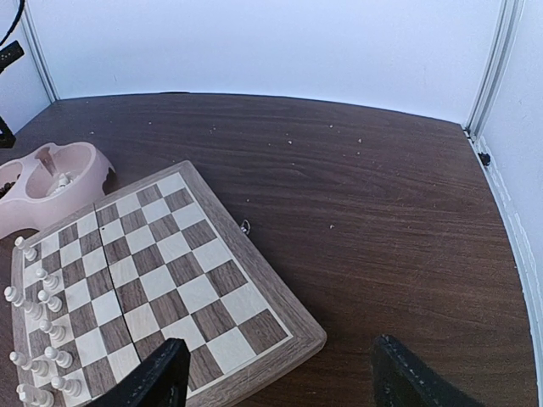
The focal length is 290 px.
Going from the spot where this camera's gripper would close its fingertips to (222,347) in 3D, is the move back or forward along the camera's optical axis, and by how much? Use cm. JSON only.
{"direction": "forward", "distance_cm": 11.5}

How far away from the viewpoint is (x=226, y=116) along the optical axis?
50.8 centimetres

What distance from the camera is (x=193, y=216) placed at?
1.004 feet

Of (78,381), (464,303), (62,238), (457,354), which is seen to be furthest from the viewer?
(62,238)

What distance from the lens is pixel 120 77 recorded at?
2.075 feet

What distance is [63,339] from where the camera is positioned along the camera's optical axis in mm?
199

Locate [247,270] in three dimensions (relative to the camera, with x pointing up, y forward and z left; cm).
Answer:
(-6.3, 26.0, 2.6)

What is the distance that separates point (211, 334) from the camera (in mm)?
215

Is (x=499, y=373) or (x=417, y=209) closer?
(x=499, y=373)

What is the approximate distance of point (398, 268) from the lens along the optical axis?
0.281 m

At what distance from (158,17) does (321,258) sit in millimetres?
594

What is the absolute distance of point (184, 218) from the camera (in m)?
0.305

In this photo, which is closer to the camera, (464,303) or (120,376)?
(120,376)

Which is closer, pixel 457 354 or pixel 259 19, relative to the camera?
pixel 457 354

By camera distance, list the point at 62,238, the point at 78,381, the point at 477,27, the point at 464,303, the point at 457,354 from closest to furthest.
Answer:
the point at 78,381
the point at 457,354
the point at 464,303
the point at 62,238
the point at 477,27

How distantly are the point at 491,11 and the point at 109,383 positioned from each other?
2.464 ft

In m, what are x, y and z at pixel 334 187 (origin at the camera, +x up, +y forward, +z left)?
(0.017, 0.368, -0.076)

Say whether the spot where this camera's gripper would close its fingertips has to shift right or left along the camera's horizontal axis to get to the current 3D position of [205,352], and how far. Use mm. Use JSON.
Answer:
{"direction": "left", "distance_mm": 57}

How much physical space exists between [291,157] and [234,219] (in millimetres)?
135

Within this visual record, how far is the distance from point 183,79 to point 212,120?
0.662ft

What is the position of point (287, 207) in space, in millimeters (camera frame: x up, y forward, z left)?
(-7, 346, -14)

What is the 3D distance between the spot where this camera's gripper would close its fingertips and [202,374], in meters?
0.140

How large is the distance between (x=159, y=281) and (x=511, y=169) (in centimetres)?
55.1

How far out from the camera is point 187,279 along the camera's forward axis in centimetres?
25.2

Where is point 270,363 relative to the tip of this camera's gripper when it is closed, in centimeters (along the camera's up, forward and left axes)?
(-7.0, 10.6, 0.6)

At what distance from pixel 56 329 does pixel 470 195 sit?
1.746 feet

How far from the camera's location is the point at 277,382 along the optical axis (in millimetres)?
207
